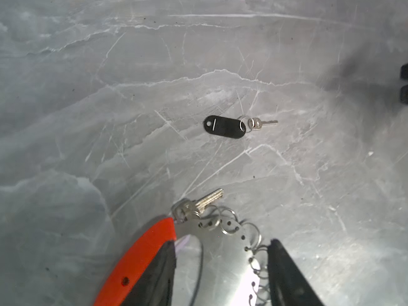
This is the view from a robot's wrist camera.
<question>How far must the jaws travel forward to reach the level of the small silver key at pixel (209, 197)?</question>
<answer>about 0.104 m</answer>
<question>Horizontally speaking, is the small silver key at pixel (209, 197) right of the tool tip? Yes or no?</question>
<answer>no</answer>
